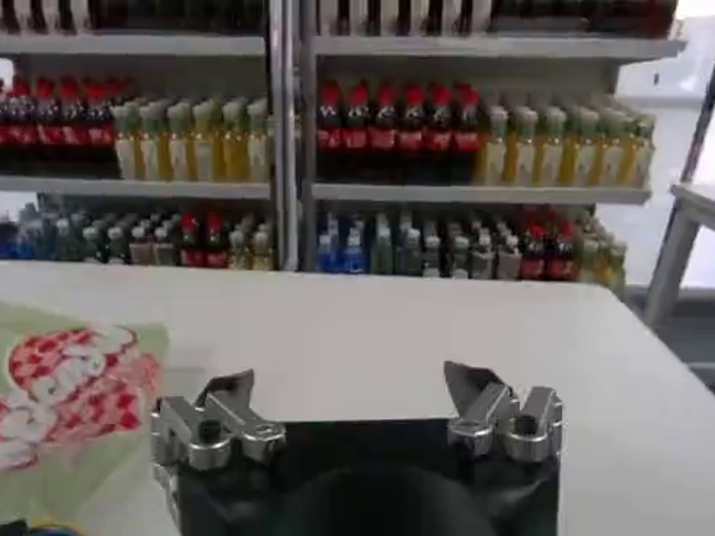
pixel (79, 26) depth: 120.2cm
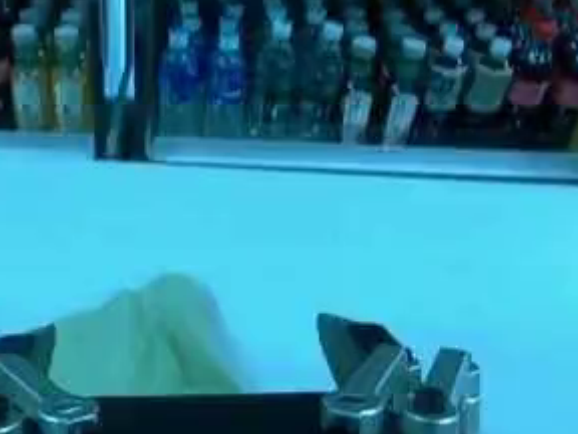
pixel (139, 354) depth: 51.7cm
